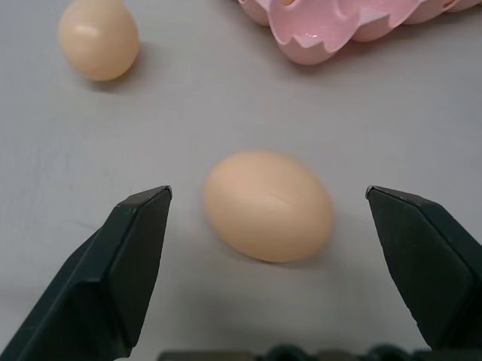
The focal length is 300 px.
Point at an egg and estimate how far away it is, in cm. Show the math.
Location: (268, 207)
Opposite edges: (203, 190), (333, 222)
Apparent size = √((333 - 203)² + (222 - 190)²) = 134 px
Actual size ≈ 5.0 cm
Distance from the camera = focal length × actual size / apparent size = 300 × 5.0 / 134 = 11.2 cm
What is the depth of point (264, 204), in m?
0.103
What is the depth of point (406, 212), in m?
0.081
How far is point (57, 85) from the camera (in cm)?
16.4
